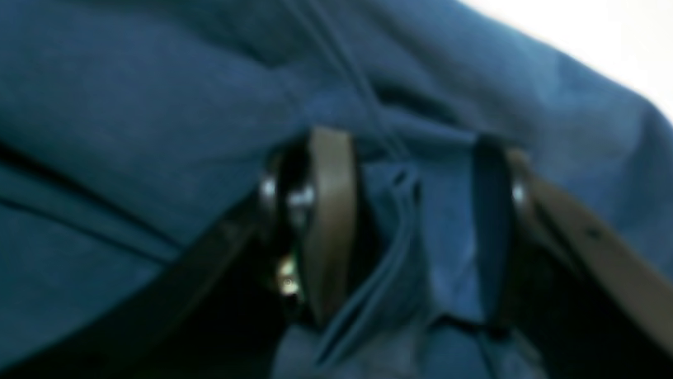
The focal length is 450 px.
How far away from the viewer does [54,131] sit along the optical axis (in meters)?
0.105

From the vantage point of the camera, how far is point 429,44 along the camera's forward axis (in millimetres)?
104

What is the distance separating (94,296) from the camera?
11.5 cm

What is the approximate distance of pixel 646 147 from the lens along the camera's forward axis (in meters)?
0.114

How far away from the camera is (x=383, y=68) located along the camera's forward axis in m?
0.106

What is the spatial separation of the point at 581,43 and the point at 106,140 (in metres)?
0.130

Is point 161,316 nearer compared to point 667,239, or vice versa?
point 161,316

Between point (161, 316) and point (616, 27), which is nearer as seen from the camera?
point (161, 316)

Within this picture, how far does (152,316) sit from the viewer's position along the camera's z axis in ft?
0.218

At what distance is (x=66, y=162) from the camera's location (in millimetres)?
109

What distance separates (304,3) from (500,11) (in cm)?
6.0

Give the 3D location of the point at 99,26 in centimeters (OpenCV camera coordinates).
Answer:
(-4.9, -3.4, 10.6)

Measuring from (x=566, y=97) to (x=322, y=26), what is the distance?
0.209ft

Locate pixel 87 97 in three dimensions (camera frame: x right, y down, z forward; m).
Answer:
(-0.051, -0.019, 0.105)

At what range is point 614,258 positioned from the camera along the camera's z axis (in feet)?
0.219

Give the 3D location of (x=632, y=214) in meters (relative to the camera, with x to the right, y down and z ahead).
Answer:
(0.085, 0.007, 0.118)

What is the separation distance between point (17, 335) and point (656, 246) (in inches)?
6.51

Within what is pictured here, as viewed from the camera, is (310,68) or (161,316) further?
(310,68)

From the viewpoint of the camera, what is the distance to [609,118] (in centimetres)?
11.2

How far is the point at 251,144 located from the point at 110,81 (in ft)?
0.102
